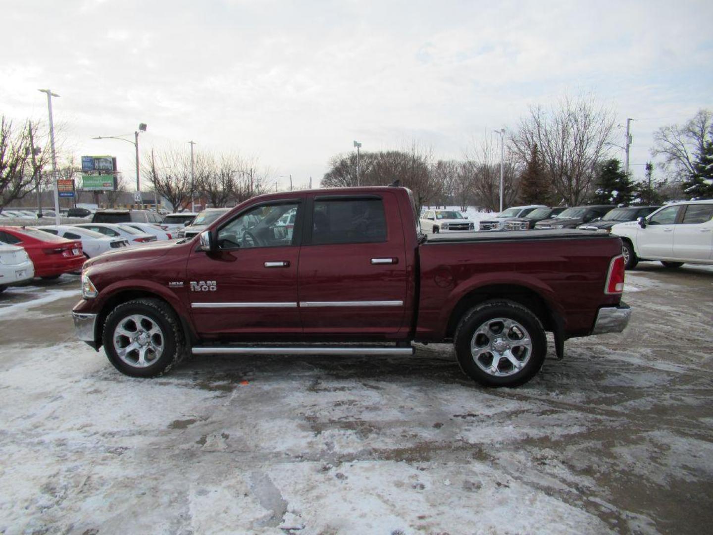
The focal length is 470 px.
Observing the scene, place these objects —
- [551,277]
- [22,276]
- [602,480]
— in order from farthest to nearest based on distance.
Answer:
[22,276]
[551,277]
[602,480]

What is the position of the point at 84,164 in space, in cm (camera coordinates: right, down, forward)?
(-2708, -1029, 4662)

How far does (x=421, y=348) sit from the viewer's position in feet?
19.0

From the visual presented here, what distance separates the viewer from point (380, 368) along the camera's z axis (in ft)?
16.5

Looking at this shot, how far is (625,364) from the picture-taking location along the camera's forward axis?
5.07 meters

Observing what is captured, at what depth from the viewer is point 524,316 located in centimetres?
416

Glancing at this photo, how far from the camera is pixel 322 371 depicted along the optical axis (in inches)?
194

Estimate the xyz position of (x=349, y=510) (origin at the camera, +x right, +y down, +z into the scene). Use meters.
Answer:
(-0.04, 1.38, 2.64)

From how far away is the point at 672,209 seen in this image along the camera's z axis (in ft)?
37.7

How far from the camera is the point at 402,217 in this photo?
14.6 ft

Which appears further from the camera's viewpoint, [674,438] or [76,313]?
[76,313]

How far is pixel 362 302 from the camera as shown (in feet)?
14.3

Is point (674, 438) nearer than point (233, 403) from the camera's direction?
Yes

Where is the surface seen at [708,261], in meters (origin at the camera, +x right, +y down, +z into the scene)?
(7.97, -0.13, 10.59)

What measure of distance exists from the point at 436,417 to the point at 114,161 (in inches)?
2011

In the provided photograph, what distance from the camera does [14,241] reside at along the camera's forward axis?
10.9 m

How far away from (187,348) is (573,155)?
28.5 m

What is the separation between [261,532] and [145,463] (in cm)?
116

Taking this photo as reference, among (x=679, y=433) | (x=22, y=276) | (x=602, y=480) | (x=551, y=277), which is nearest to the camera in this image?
(x=602, y=480)

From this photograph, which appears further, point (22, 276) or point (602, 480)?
point (22, 276)

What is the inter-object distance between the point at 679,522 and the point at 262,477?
2.39 meters

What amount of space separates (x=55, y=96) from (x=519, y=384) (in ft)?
88.6

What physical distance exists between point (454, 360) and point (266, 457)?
272 centimetres
